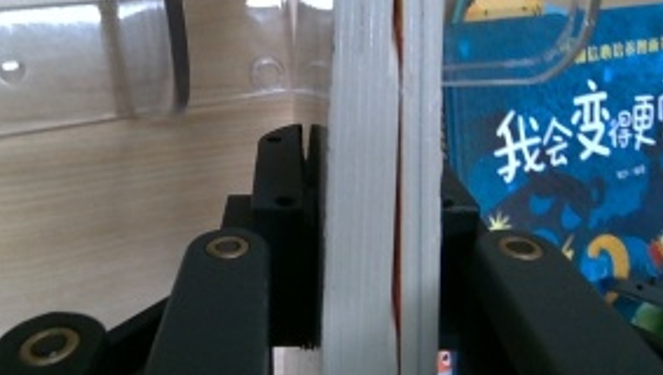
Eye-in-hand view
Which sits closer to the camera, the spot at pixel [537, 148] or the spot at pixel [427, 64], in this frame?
The spot at pixel [427, 64], I think.
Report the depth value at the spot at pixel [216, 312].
2.5 inches, roughly.
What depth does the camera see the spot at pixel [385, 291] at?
2.8 inches or so.
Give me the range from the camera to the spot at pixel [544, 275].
I'd estimate 2.9 inches.
